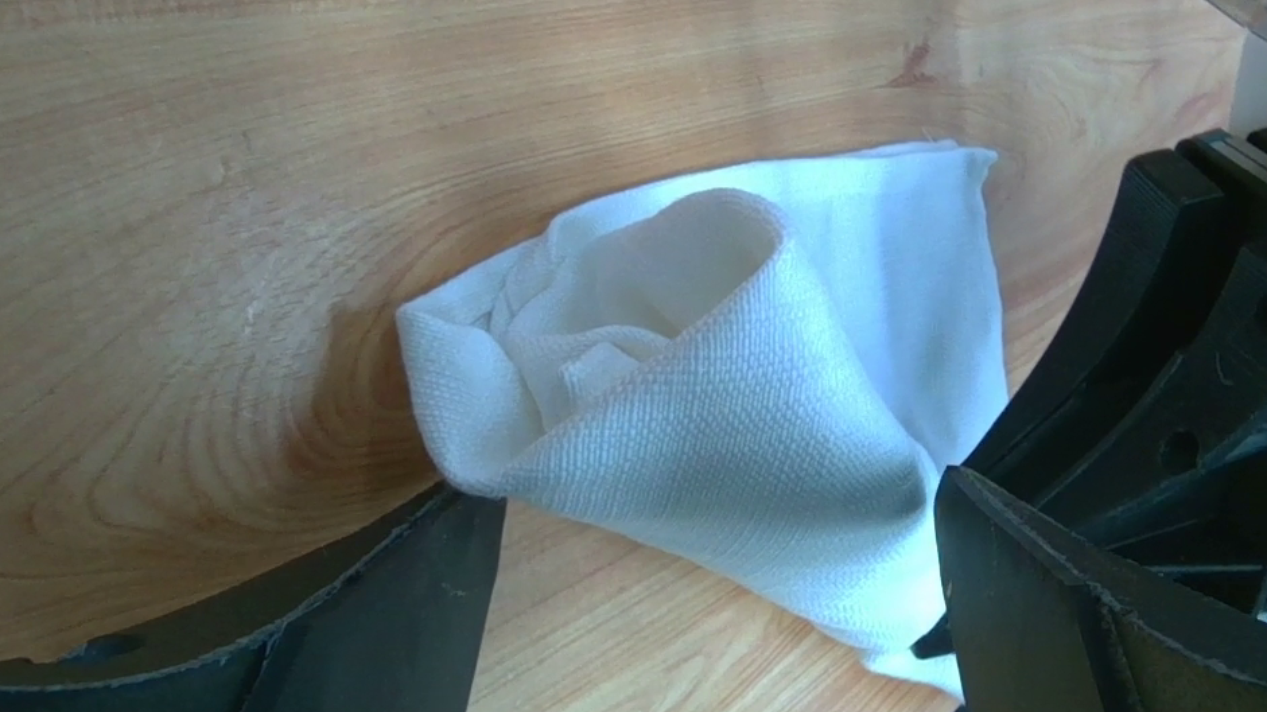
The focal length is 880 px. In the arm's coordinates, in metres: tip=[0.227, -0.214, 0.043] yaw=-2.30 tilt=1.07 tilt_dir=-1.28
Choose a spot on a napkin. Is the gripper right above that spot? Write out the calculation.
Napkin: pixel (721, 374)
Spot straight below the gripper: (719, 493)
Offset right in the picture: about -0.017 m
Offset up in the picture: about 0.021 m
Picture right, in the arm's axes = (cos(yaw), sin(yaw)) = (cos(-2.30), sin(-2.30)) = (-0.666, -0.746)
Picture up, in the arm's axes = (-sin(yaw), cos(yaw)) = (0.746, -0.666)
Move = offset right * picture right + offset up * picture up = -0.017 * (-0.666, -0.746) + 0.021 * (0.746, -0.666) = (0.027, -0.001) m
Target = tip + move = (0.227, -0.214) + (0.027, -0.001) = (0.254, -0.215) m
Distance to move = sqrt(0.027^2 + (-0.001)^2) = 0.027 m
Lined up (within 0.02 m)? 0.027 >= 0.02, so no
